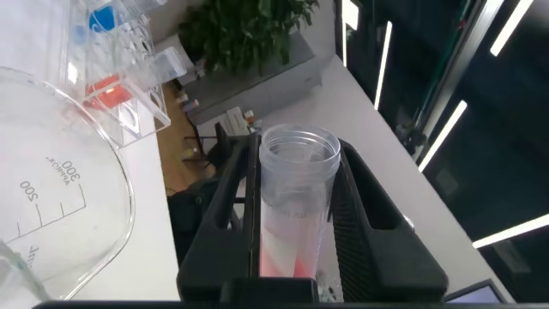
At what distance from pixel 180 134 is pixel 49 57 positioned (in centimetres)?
266.5

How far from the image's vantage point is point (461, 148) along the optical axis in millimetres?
3921

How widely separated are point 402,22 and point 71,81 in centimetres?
448.9

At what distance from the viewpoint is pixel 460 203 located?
4283 millimetres

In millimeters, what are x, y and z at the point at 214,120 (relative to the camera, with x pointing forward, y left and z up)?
(3434, 720, 454)

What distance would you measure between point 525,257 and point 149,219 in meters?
4.913

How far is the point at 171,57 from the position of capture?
291 millimetres

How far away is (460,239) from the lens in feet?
8.829

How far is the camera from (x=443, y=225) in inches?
109.38

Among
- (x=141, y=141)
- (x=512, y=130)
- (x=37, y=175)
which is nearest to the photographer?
(x=37, y=175)

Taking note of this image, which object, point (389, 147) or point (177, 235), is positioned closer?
point (177, 235)

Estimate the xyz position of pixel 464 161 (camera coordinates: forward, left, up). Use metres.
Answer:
(3.961, -2.756, -0.062)

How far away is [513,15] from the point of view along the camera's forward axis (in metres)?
2.535

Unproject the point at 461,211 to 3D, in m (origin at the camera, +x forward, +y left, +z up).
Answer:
(4.321, -2.953, -0.847)

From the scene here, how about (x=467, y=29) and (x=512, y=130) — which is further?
(x=512, y=130)

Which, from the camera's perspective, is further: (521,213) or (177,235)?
(521,213)

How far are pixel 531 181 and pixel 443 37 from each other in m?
2.012

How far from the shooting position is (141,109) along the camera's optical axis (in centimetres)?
43.5

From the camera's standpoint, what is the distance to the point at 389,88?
4741mm

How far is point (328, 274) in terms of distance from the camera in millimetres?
2799

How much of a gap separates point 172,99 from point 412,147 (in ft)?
11.400

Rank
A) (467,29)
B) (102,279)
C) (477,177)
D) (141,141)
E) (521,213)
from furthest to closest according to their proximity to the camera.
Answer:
(477,177) > (521,213) > (467,29) > (141,141) > (102,279)

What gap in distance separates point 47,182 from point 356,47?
17.270 ft
